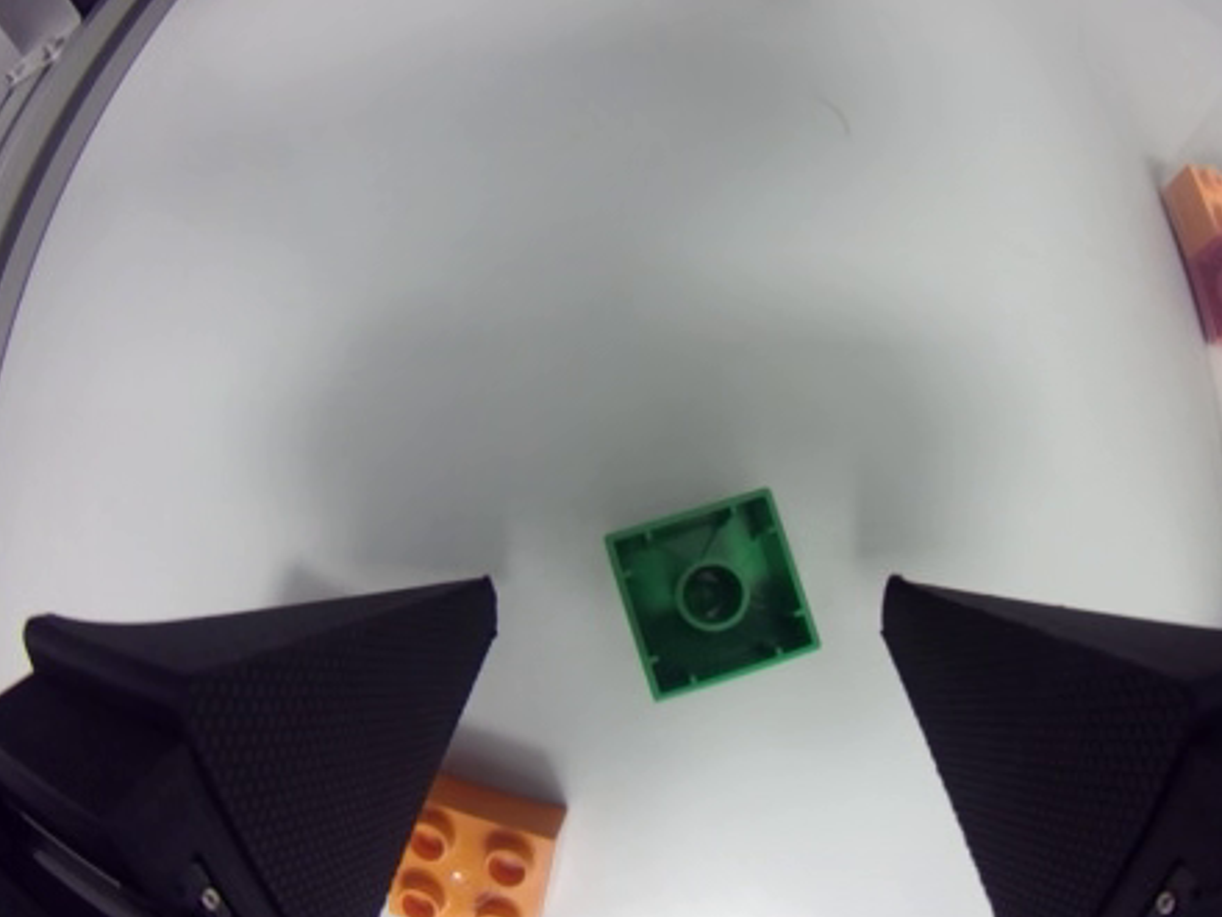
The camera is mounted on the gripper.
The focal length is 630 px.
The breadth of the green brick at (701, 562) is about 3.2 cm.
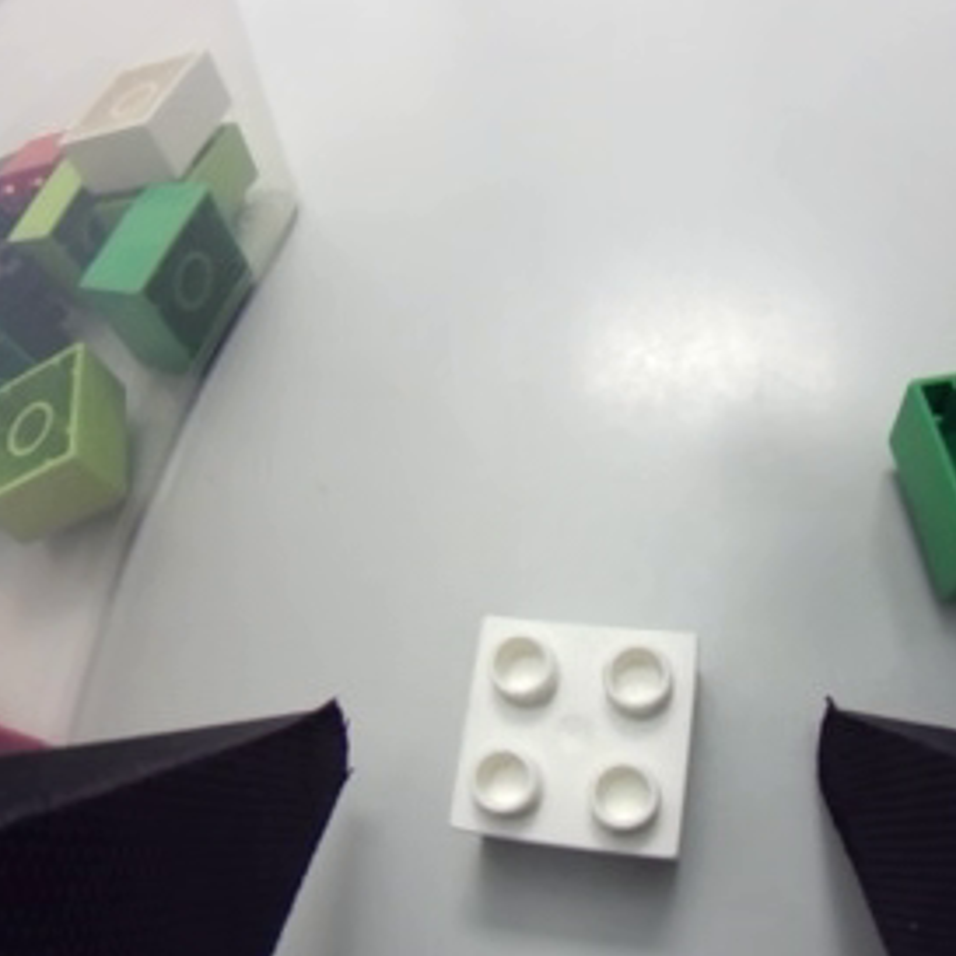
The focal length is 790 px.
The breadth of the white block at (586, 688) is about 3.0 cm.
